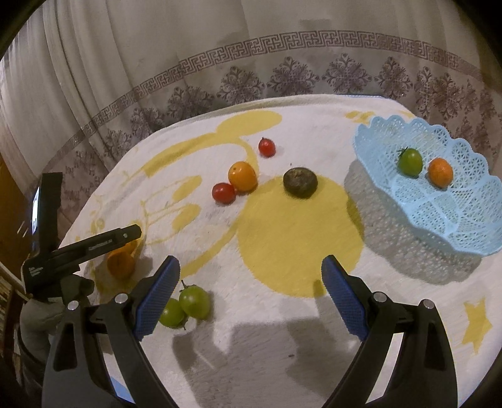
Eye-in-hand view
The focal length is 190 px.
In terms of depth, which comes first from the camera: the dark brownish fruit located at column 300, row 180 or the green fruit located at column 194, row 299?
The green fruit.

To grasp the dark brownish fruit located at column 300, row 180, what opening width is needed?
Around 40 mm.

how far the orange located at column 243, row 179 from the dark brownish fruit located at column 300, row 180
Around 68 mm.

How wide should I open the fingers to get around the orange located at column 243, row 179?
Around 33 mm.

